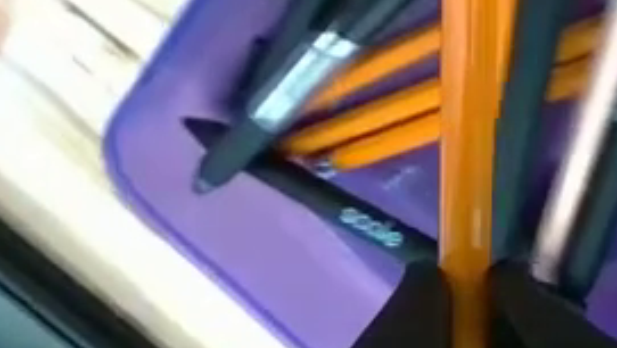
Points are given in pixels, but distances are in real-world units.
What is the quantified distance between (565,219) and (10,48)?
20.3cm

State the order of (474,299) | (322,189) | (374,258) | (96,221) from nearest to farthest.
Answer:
(474,299) < (322,189) < (374,258) < (96,221)

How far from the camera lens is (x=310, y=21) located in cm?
16.1

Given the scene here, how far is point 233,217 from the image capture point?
0.23m

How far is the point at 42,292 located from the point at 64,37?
0.15 metres

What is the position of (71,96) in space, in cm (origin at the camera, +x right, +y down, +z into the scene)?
(-8.2, -2.7, 27.2)

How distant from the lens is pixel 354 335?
22.9 centimetres

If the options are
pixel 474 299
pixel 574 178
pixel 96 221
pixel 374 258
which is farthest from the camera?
pixel 96 221

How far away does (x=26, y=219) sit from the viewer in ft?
1.12

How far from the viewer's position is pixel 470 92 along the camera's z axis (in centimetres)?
9.1

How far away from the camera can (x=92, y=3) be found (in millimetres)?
238

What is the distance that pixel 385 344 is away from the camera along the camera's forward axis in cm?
7.8

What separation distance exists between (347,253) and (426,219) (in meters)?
0.03

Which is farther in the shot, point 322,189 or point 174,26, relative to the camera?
point 322,189

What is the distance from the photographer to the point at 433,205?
213 mm

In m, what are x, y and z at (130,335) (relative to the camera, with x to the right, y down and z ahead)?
(-0.081, 0.075, 0.356)

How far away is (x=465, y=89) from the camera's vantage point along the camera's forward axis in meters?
0.09

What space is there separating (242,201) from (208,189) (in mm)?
11

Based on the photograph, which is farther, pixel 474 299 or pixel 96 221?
pixel 96 221

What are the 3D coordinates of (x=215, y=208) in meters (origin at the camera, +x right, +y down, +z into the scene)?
(-0.027, 0.010, 0.227)
